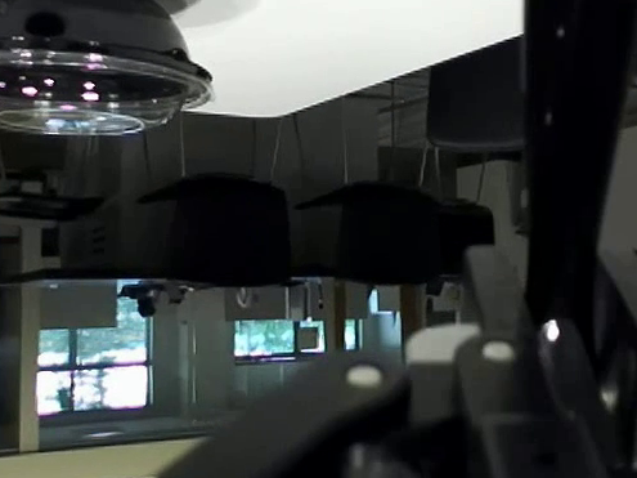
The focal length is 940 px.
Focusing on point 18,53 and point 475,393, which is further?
point 18,53

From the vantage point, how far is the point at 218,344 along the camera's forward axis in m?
6.244

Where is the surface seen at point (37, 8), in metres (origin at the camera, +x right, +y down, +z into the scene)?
(-0.220, -0.182, 0.755)

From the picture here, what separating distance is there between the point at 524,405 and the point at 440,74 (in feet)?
4.500

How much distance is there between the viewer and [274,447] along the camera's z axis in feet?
0.351

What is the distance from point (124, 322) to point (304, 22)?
209.98 inches

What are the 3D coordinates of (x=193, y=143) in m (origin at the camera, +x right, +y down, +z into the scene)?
(-0.498, -0.385, 3.824)

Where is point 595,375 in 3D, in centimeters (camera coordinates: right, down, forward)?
(4.6, 2.3, 15.7)

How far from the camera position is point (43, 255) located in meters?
3.854

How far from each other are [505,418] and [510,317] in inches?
1.38

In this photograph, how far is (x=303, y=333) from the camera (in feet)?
21.001

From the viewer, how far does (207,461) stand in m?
0.105

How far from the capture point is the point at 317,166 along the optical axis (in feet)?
12.800

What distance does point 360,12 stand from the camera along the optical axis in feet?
3.061

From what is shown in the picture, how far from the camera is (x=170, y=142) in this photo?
12.399 ft

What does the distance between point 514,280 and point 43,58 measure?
0.653 m

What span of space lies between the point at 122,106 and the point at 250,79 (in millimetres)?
422

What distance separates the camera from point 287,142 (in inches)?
153.54

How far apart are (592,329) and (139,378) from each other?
6.072 m
